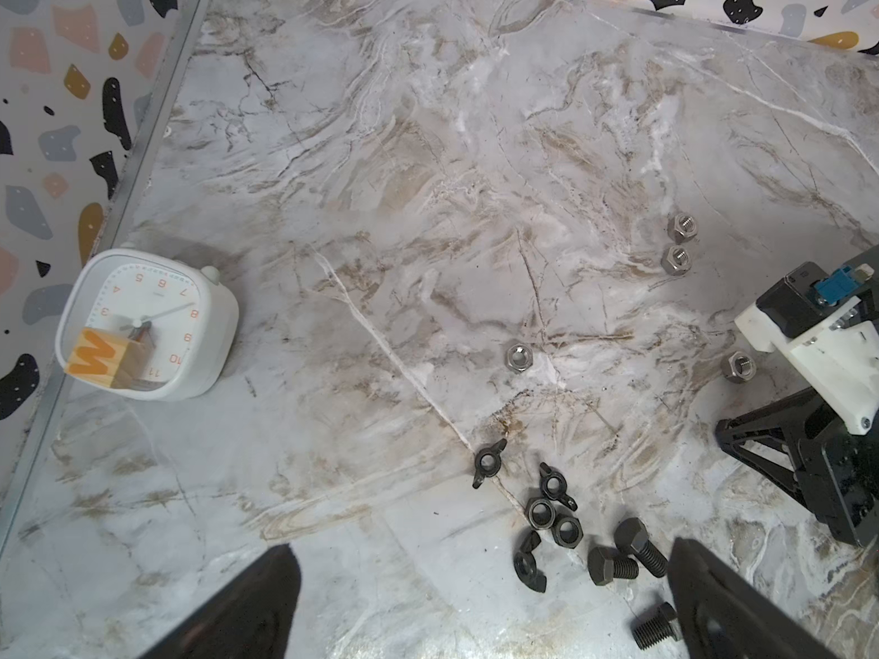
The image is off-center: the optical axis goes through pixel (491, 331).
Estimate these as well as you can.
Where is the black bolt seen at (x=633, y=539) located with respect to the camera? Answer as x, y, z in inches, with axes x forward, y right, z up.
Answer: [10.8, 4.2, -5.0]
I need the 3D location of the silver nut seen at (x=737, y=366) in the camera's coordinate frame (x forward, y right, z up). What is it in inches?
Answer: [13.4, 8.9, -0.4]
